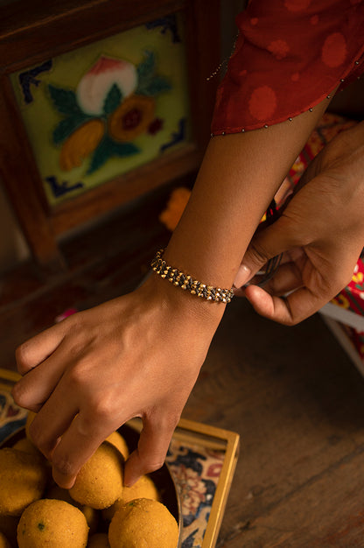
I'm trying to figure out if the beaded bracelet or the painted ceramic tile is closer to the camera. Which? The beaded bracelet
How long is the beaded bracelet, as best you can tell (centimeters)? ~5.9cm
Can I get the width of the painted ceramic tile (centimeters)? ~12.8cm
